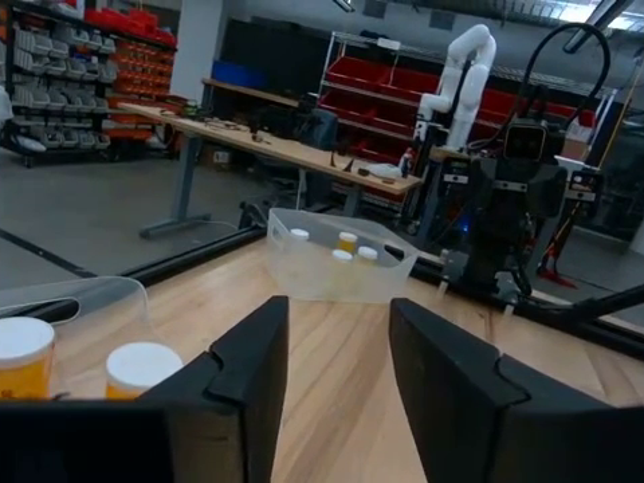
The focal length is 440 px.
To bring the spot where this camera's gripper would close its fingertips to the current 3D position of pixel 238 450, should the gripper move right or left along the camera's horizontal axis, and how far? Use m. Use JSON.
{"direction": "left", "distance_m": 0.017}

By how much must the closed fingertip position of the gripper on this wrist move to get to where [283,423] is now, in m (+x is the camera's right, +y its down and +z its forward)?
(-0.037, 0.126, 0.236)

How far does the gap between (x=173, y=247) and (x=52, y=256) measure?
2.250 feet

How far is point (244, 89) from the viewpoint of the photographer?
4.103 m

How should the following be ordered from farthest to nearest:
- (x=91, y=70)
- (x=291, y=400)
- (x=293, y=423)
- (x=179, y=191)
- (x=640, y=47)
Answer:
(x=640, y=47)
(x=91, y=70)
(x=179, y=191)
(x=291, y=400)
(x=293, y=423)

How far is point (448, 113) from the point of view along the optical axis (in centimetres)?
234.8

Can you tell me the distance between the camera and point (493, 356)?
0.244 ft

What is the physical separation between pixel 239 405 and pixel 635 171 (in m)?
5.613

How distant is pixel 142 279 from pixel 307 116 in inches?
121.18

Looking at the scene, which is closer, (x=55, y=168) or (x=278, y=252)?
(x=278, y=252)

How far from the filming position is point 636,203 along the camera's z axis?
4618mm

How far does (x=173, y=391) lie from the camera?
6.1 centimetres

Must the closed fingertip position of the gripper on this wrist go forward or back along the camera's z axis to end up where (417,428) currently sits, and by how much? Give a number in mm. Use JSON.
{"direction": "back", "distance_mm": 23}

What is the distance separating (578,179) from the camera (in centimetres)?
53.2

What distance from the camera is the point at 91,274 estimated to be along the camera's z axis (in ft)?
7.008

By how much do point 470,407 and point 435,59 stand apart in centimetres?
429.3

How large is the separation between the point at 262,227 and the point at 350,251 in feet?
0.610

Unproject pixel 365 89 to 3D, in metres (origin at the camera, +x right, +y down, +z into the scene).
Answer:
(0.380, -1.345, 3.866)

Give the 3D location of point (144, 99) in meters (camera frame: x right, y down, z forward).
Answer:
(-1.893, -1.504, 4.540)

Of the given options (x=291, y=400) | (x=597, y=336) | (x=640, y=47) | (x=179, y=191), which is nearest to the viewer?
(x=291, y=400)

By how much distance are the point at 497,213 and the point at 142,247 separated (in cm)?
233.2

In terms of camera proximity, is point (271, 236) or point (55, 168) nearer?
point (271, 236)

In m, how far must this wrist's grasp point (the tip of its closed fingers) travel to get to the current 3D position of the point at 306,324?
0.404

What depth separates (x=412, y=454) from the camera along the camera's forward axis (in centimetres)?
35.1

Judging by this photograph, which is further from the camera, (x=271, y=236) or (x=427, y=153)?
(x=427, y=153)

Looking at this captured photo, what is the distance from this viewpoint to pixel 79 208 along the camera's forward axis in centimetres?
289.7

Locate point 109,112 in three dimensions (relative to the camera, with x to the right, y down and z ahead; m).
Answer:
(-2.033, -1.236, 4.058)
